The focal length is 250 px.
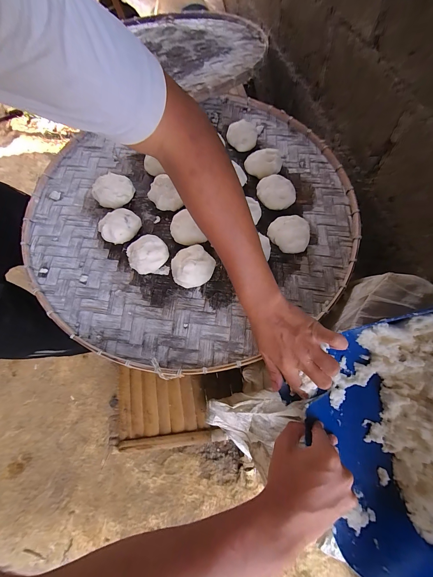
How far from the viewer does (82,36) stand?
17.9 centimetres

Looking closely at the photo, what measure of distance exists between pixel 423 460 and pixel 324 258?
356 millimetres

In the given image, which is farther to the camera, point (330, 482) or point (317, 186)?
point (317, 186)

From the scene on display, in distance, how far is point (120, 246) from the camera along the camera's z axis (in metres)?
0.521

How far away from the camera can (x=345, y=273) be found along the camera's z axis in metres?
0.504

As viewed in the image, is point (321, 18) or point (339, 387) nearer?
point (339, 387)

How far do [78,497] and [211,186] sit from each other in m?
1.170

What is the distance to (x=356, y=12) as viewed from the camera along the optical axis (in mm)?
494

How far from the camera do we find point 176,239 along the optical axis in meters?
0.508

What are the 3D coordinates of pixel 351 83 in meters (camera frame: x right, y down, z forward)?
(0.313, -0.476, 0.582)

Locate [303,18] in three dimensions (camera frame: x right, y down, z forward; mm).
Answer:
(231, -720, 667)

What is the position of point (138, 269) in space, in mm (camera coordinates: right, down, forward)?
(-152, -36, 484)

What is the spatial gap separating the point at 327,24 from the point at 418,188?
1.499ft

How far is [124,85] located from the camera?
0.675 ft

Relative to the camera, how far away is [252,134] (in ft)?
1.986

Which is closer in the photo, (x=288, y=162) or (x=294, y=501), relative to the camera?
(x=294, y=501)

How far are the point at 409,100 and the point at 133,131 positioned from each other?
20.11 inches

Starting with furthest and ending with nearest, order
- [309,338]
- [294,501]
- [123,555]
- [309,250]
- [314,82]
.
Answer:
[314,82] > [309,250] > [309,338] > [294,501] > [123,555]

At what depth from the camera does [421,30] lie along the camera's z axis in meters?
0.395

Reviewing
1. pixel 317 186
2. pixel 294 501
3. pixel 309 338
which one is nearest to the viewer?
pixel 294 501

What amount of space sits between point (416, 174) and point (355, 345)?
34.4 cm

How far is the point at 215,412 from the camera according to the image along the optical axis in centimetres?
57.5

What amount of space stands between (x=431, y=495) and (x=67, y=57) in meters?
0.633
